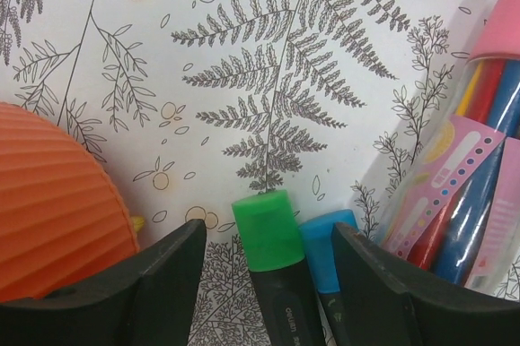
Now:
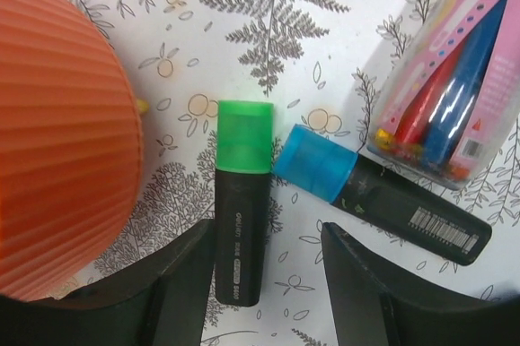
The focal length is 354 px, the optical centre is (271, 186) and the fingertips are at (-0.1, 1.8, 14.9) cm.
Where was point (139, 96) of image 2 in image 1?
[133, 209]
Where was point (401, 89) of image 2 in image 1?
[405, 219]
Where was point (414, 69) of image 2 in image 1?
[417, 202]
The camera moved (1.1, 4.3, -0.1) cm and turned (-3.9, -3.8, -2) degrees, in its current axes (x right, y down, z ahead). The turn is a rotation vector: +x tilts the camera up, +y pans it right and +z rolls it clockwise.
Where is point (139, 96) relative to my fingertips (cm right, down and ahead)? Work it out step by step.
Match in image 1: (133, 209)
Lens distortion: small
With the camera's turn undone = (133, 209) rotated by (3.9, 3.8, 2) degrees = (159, 180)
Disparity in y = 180 - 96 = 84 px
Pixels from centre = 180 - 186 = -6 px
Depth = (focal length × move down - pixels from centre × move ahead) / disparity = (354 × 4.3 - (-6) × (-0.1)) / 84 = (1522.2 - 0.6) / 84 = 1521.6 / 84 = 18.1 cm
Right of the camera = (x - centre x) × depth / focal length = (139 - 271) × 18.1 / 354 = -6.7 cm
Down from the camera = (y - centre y) × depth / focal length = (96 - 186) × 18.1 / 354 = -4.6 cm
From the fingertips = (right, down, depth) - fingertips = (-6.7, -4.6, 18.1) - (-0.1, 1.8, 14.9) = (-6.6, -6.4, 3.2) cm
Would closing now pinch that exact spot? no
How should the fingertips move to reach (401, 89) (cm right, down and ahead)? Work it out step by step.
Match in image 1: (405, 219)
Lens distortion: small
With the camera's turn undone = (405, 219) rotated by (3.9, 3.8, 2) degrees = (431, 201)
Disparity in y = 201 - 89 = 112 px
Pixels from centre = 201 - 186 = 15 px
Depth = (focal length × move down - pixels from centre × move ahead) / disparity = (354 × 4.3 - 15 × (-0.1)) / 112 = (1522.2 - (-1.5)) / 112 = 1523.7 / 112 = 13.6 cm
Right of the camera = (x - centre x) × depth / focal length = (401 - 271) × 13.6 / 354 = 5.0 cm
Down from the camera = (y - centre y) × depth / focal length = (89 - 186) × 13.6 / 354 = -3.7 cm
From the fingertips = (right, down, depth) - fingertips = (5.0, -3.7, 13.6) - (-0.1, 1.8, 14.9) = (5.1, -5.5, -1.3) cm
Would closing now pinch that exact spot? no
